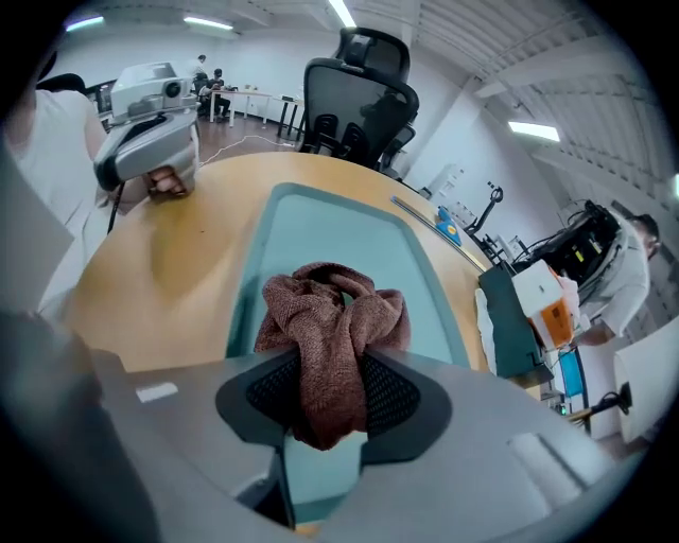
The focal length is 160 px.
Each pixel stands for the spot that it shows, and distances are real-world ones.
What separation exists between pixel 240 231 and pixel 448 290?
31.2 cm

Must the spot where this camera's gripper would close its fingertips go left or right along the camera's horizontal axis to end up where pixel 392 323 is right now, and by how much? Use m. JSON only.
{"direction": "right", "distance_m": 0.046}

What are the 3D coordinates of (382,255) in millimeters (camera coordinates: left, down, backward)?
(-64, -17, -219)

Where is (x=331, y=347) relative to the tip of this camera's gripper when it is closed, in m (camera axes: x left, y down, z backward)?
(-0.004, -0.005, 0.016)

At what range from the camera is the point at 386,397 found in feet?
0.220

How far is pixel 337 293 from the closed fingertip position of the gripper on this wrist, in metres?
0.036

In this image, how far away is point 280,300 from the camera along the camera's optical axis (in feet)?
0.341

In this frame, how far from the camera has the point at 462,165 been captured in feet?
8.628

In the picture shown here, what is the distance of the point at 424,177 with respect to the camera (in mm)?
3117

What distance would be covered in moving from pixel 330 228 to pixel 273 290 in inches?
4.97

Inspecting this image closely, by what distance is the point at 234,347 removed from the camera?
89mm

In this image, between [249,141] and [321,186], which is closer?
[321,186]

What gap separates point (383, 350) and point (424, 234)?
1.038 ft

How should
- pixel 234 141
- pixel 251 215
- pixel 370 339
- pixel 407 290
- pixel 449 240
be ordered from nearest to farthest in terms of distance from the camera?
pixel 370 339 → pixel 251 215 → pixel 407 290 → pixel 449 240 → pixel 234 141

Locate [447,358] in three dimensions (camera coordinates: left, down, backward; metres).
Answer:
(-0.132, 0.110, -0.154)

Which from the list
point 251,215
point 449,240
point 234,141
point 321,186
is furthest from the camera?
point 234,141

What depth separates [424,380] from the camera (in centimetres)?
5.5

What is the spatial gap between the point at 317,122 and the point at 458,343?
96.0 cm

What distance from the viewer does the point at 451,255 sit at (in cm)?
33.0

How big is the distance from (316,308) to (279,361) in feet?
0.126

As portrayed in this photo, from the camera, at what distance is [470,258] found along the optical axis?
14.53 inches

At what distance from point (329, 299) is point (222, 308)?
0.276 ft

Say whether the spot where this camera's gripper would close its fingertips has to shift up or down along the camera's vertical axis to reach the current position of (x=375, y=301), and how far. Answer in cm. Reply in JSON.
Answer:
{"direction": "up", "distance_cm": 3.0}

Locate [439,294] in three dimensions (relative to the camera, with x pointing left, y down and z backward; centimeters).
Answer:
(-14.6, 3.8, -20.3)

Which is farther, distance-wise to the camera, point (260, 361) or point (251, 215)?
point (251, 215)

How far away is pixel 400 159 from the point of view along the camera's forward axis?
10.135 feet
